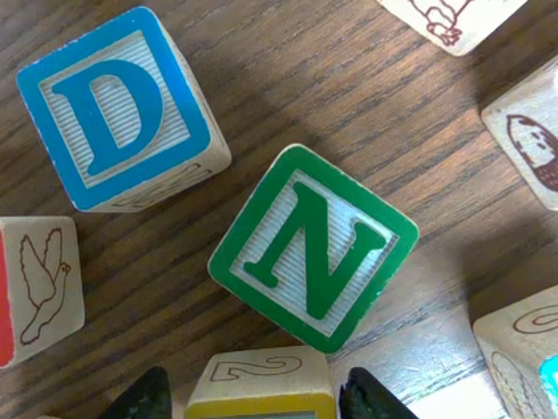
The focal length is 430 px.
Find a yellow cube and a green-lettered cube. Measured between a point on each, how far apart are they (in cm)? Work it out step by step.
Yellow cube: pixel (259, 413), depth: about 8.0 cm
Green-lettered cube: pixel (316, 246), depth: about 7.9 cm
Offset across the image: about 3.2 cm
Depth offset = 8.0 - 7.9 = 0.1 cm
Straight-line distance = sqrt(offset across the image^2 + depth offset^2) = sqrt(3.2^2 + 0.1^2) = 3.2 cm
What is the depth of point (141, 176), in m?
0.080
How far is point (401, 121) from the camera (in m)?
0.106
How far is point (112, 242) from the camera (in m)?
0.113
